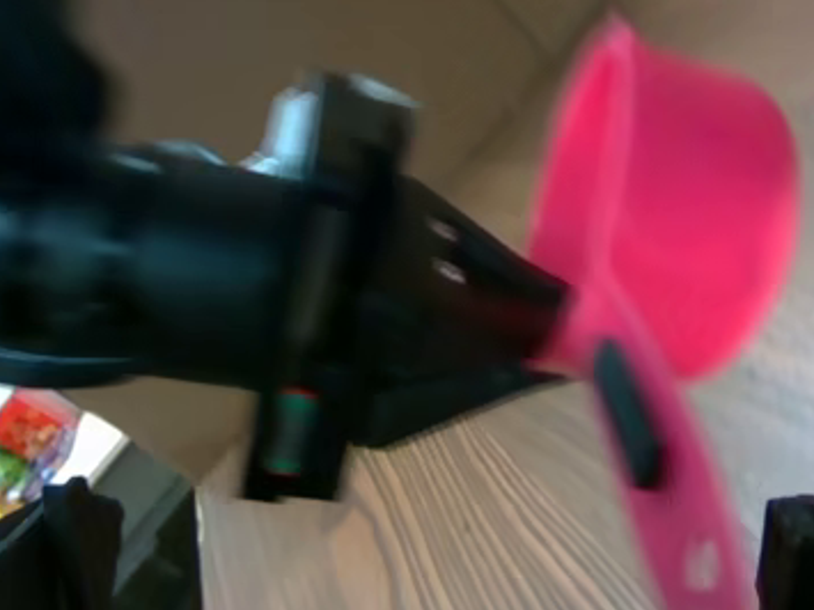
(1) Figure out whether the pink scoop at (x=668, y=196) lies left or right of the hand.
Solution: Confirmed: right.
(2) Estimate the vertical offset, in the gripper's own frame, from the end-effector axis to the pink scoop at (x=668, y=196). Roughly is fine.
Solution: Offset is 16 millimetres up.
(3) Estimate how far from the lens the pink scoop at (x=668, y=196) is. Roughly is fine.
Solution: I'd say 162 millimetres.
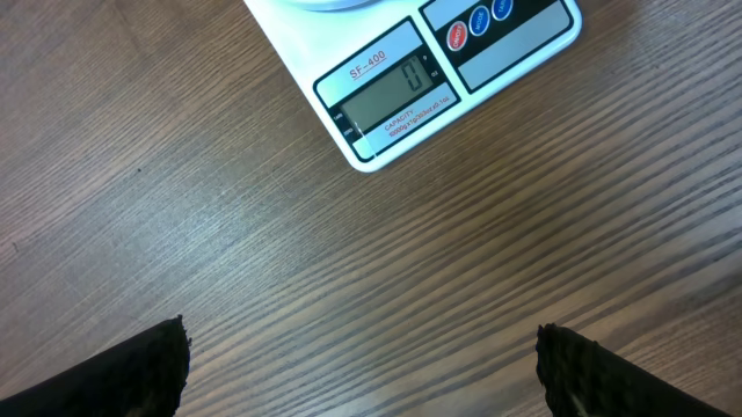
(4) Figure out whether the scale at (x=398, y=63) lies left or right of the hand.
Solution: Confirmed: right.
(5) Estimate the vertical offset, in the gripper's own frame, from the end-effector axis to the scale at (x=398, y=63). Roughly is fine.
Solution: Offset is 53 millimetres up.
(6) Estimate how far from the lens the scale at (x=398, y=63) is. Roughly is fine.
Solution: I'd say 211 millimetres.
